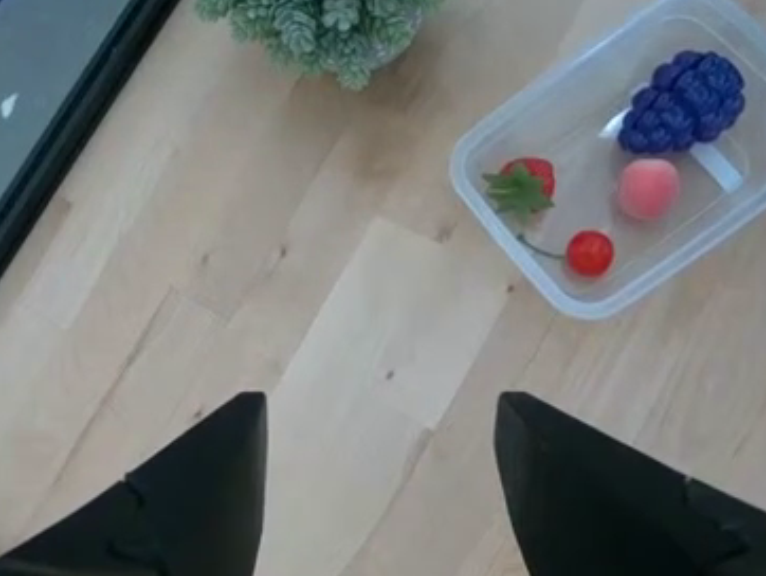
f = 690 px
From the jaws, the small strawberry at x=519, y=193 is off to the right as seen in the photo.
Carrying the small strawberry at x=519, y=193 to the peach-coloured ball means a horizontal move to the right in the frame.
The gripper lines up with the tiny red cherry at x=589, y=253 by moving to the right.
